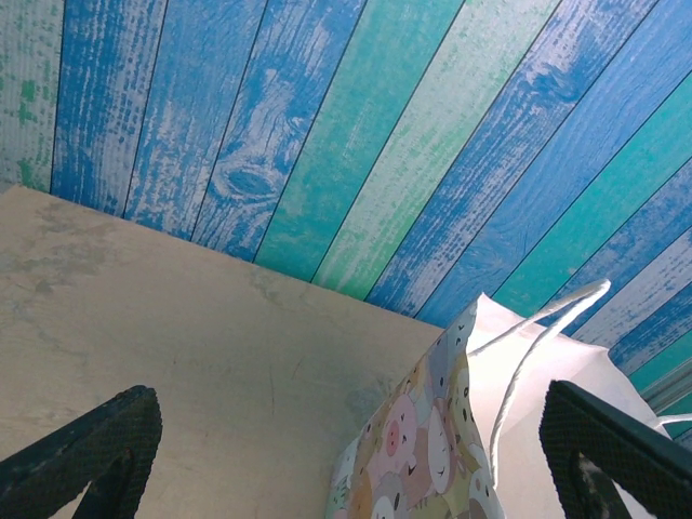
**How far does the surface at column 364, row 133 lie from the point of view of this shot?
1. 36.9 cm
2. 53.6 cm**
2

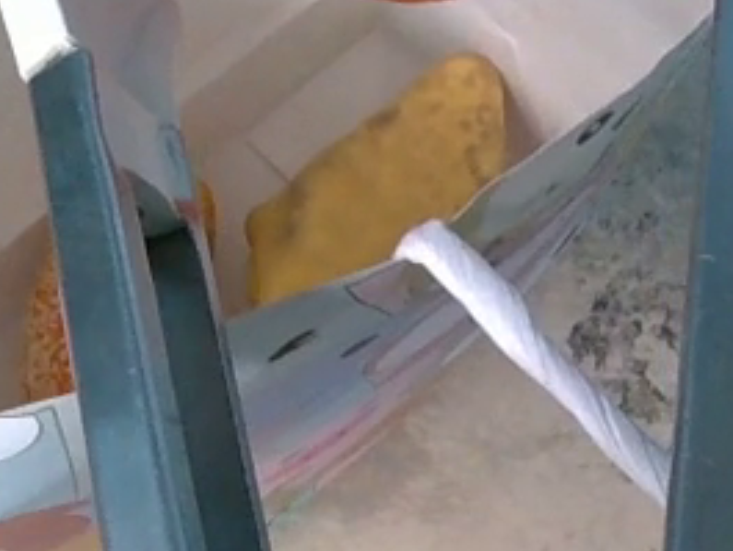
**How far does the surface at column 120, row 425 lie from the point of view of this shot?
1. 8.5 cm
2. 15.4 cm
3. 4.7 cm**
1

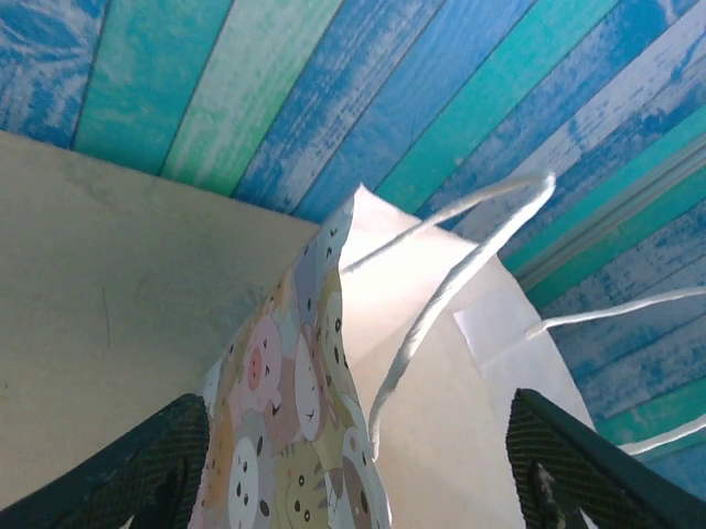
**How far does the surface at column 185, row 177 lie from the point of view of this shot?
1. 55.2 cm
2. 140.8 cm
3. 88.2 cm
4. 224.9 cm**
1

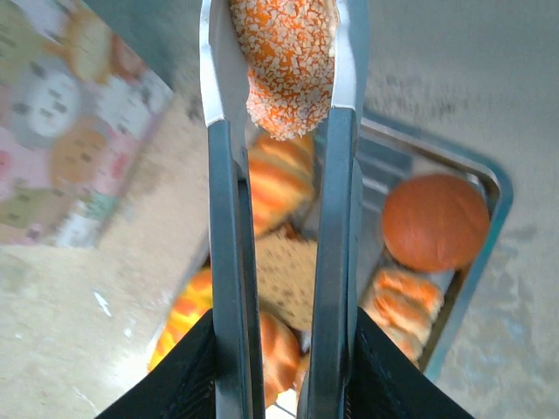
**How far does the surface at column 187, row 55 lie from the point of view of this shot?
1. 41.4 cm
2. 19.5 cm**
1

